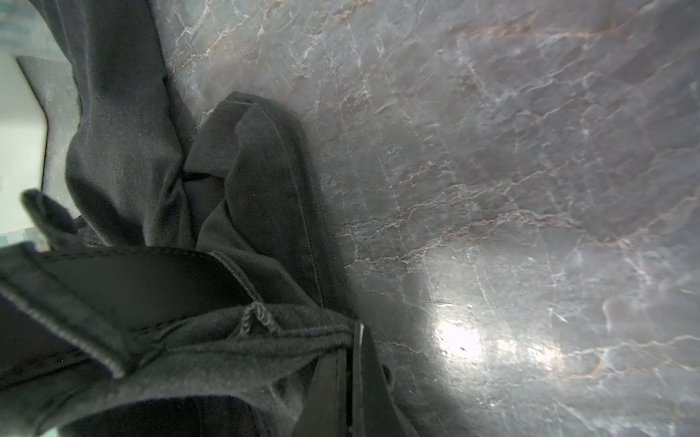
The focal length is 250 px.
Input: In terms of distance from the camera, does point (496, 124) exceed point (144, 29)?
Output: nope
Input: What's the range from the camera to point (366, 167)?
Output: ~138 millimeters
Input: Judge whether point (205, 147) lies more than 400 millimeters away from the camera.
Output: nope
